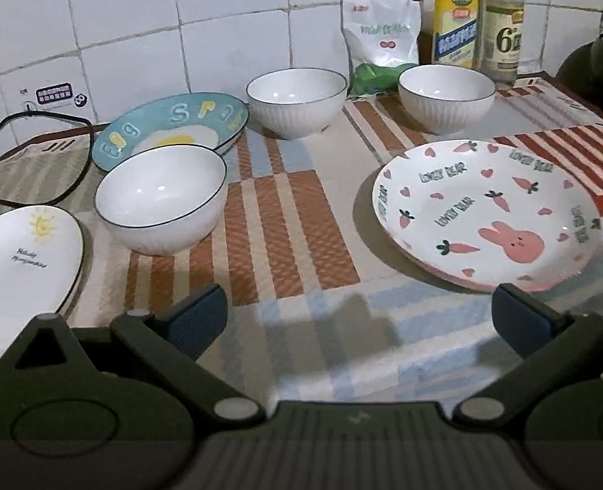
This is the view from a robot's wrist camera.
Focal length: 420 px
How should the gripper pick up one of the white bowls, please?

Gently, by gripping its rim

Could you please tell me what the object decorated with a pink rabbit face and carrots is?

A plate

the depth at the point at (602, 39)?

About 498 mm

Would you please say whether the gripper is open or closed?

Open

